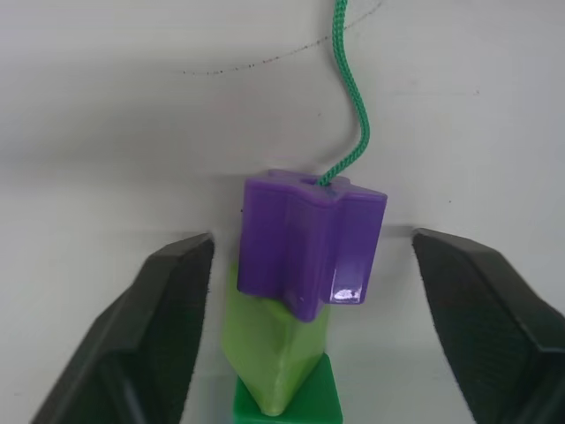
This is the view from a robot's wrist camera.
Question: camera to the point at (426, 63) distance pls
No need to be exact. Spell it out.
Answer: Four inches

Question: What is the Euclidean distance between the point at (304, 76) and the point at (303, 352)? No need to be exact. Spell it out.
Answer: Three inches

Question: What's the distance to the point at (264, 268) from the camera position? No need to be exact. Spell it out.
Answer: Four inches

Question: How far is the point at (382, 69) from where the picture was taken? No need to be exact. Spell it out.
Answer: Four inches

